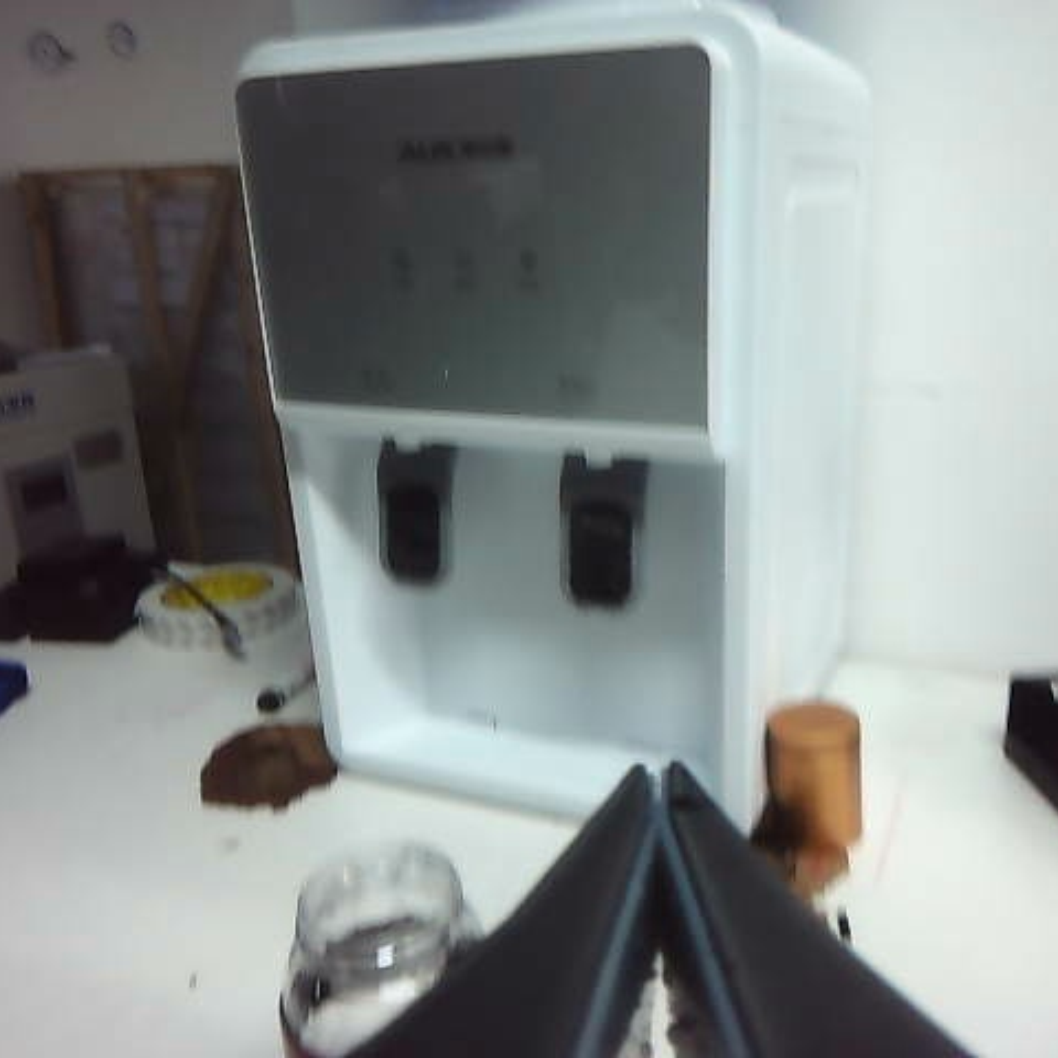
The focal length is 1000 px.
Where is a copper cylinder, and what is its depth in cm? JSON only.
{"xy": [814, 772], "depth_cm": 49.1}
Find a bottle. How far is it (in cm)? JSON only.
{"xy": [373, 951], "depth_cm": 27.6}
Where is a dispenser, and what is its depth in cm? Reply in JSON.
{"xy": [541, 331], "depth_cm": 43.2}
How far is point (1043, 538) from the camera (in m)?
0.644
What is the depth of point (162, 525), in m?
2.302
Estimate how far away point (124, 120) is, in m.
2.361
